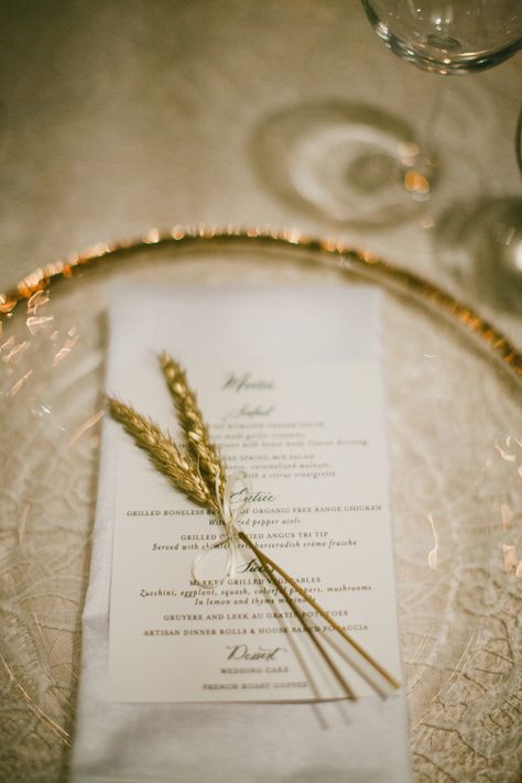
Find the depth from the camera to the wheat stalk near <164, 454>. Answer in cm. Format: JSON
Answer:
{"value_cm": 43.0}
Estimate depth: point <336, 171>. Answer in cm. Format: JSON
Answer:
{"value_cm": 54.5}
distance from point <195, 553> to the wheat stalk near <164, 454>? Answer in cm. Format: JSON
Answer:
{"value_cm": 4.8}
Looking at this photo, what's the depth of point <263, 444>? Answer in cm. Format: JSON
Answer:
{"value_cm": 44.2}
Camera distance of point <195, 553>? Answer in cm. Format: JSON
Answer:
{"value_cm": 41.5}
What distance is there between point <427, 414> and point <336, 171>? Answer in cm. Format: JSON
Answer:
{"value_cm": 17.1}
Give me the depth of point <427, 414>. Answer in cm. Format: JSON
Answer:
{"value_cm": 45.7}
